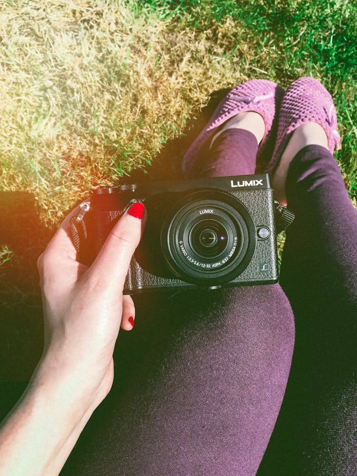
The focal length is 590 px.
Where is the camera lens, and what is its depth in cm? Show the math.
Pixel: (208, 237)
Edges: (193, 283), (222, 191)
Size in the image = √((222 - 193)² + (283 - 191)²) = 96 px
True size ≈ 5.6 cm
Depth = focal length × true size / size in the image = 590 × 5.6 / 96 = 34.4 cm
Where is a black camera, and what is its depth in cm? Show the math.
Pixel: (189, 231)
Edges: (71, 228), (275, 234)
Size in the image = √((275 - 71)² + (234 - 228)²) = 204 px
True size ≈ 12.0 cm
Depth = focal length × true size / size in the image = 590 × 12.0 / 204 = 34.7 cm
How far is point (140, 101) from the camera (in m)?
0.506
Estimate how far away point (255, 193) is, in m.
0.349
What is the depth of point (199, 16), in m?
0.512
